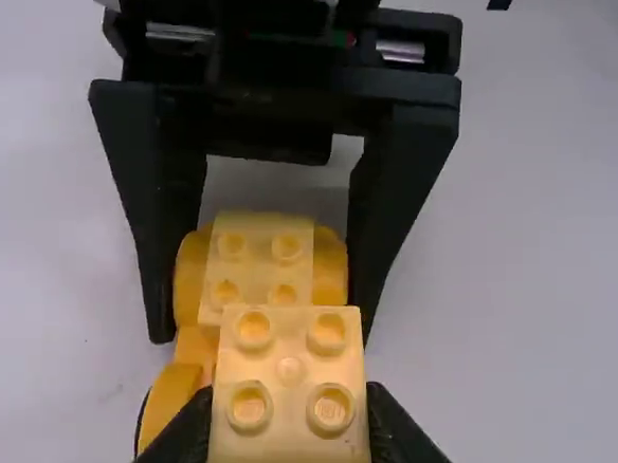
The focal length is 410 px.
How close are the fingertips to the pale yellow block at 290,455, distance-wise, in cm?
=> 1.6 cm.
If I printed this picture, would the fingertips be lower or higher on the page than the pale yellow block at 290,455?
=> Higher.
